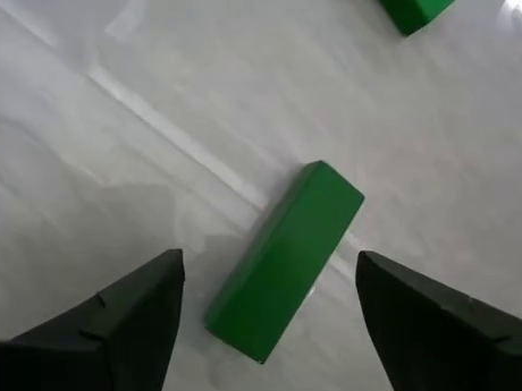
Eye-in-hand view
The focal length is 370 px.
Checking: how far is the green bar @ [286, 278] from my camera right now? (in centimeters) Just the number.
13.4

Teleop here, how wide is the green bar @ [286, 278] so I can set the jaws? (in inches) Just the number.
1.0

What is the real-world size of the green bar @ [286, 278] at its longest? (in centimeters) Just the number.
7.4

